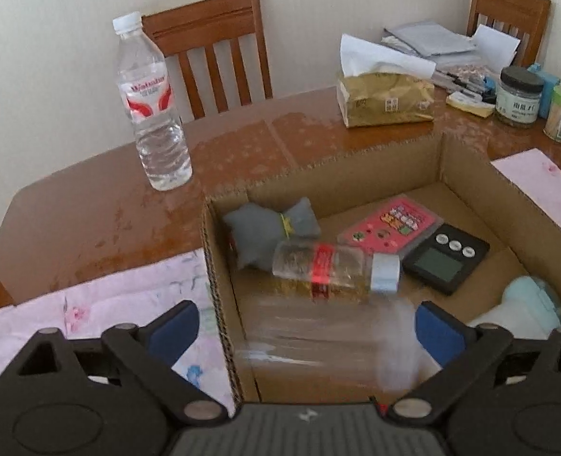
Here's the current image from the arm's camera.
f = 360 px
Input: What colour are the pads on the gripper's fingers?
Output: Dark blue
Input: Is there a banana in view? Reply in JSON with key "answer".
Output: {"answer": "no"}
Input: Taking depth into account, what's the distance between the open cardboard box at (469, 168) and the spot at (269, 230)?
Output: ~19.8 cm
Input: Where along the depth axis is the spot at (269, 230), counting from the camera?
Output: ~28.5 cm
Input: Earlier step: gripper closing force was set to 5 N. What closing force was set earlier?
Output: The closing force was set to 5 N.
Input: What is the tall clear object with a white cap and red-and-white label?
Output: It is a plastic water bottle.
